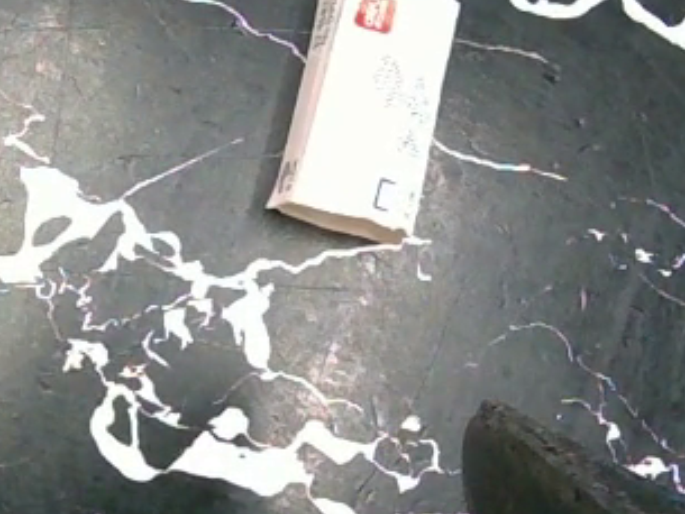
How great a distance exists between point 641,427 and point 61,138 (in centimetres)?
15.6

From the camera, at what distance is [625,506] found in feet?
0.336

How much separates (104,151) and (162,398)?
2.27 inches

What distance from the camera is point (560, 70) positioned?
0.253 m

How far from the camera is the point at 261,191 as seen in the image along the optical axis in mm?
227

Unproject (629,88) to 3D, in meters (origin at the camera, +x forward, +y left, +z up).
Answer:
(0.258, -0.071, 0.042)

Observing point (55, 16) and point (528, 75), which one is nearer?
point (55, 16)

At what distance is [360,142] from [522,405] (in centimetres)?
7.7

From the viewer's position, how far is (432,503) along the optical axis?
23.2cm

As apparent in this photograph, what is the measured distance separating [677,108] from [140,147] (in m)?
0.137

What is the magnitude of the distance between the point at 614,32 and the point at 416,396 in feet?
0.345

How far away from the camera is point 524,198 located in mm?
246

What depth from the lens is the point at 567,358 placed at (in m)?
0.246

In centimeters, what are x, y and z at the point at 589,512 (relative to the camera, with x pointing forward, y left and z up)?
(10.7, -2.6, -2.7)

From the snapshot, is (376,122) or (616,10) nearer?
(376,122)

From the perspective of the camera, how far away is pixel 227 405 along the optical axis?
21.9cm

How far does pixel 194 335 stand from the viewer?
21.9 cm

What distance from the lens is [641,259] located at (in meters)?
0.254

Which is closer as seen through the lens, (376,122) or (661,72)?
(376,122)

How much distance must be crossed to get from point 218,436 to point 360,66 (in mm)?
88

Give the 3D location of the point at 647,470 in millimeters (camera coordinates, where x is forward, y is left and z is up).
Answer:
(249, -74, -53)
